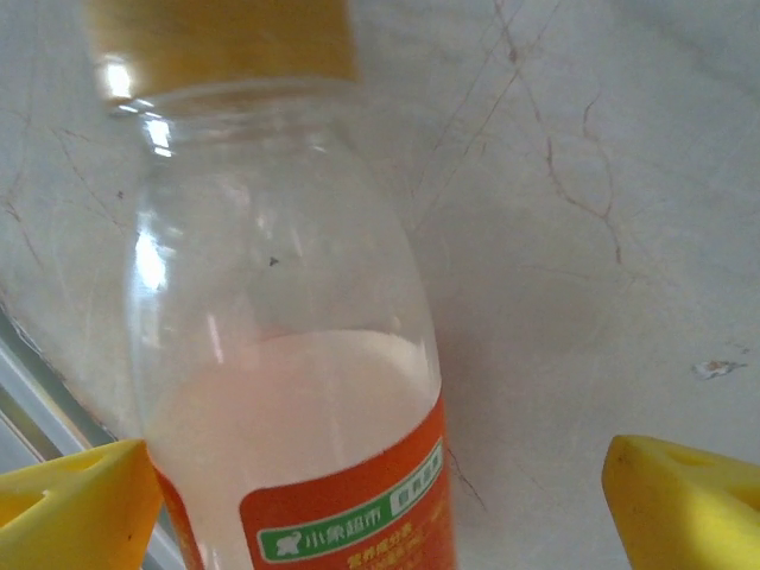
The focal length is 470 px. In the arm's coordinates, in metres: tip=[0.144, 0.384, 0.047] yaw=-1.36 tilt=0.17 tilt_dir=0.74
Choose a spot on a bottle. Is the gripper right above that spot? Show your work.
Bottle: at (252, 242)
Going straight down, the gripper lands at: (391, 380)
Gap right in the image ≈ -0.030 m
Gap up in the image ≈ 0.039 m
Image right, in the arm's axes = (cos(yaw), sin(yaw)) = (cos(-1.36), sin(-1.36)) = (0.209, -0.978)
Image up, in the arm's axes = (-sin(yaw), cos(yaw)) = (0.978, 0.209)
Move = gap right × image right + gap up × image up = -0.030 × (0.209, -0.978) + 0.039 × (0.978, 0.209) = (0.032, 0.037) m
New position = tip + move = (0.144, 0.384) + (0.032, 0.037) = (0.176, 0.421) m
Distance to move = √(0.032² + 0.037²) = 0.049 m
Lined up (within 0.02 m)? 0.049 ≥ 0.02, so no
